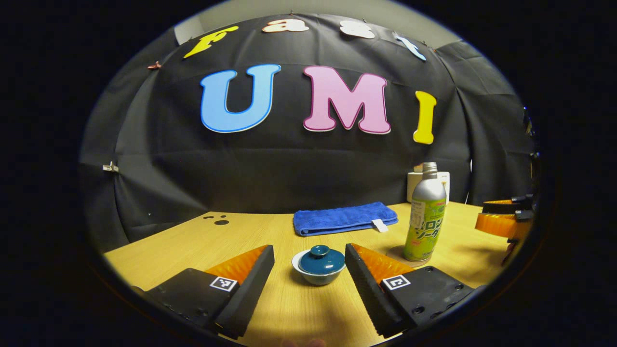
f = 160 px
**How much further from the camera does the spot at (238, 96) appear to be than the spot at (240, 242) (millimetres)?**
approximately 141 mm

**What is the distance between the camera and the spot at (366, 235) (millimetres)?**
approximately 348 mm

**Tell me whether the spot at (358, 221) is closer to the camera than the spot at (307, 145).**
yes

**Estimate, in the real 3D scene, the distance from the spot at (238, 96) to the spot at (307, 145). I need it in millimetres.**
approximately 335 mm

